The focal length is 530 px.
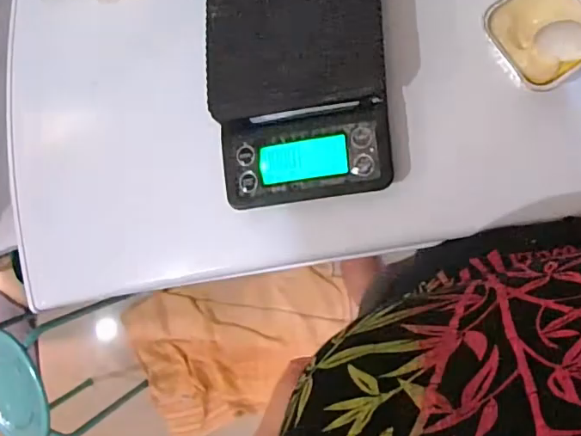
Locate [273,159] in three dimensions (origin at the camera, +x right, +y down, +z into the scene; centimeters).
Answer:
(-1.4, -4.2, 39.1)

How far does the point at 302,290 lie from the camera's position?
1.243 meters

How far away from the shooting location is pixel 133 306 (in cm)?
141.9

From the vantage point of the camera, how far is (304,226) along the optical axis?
404mm

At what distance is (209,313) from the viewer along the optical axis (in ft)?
4.445

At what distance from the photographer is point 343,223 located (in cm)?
39.8

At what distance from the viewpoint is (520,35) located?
316 millimetres

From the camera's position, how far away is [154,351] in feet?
4.724

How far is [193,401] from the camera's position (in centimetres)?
138.2

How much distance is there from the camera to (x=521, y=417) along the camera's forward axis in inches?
7.05
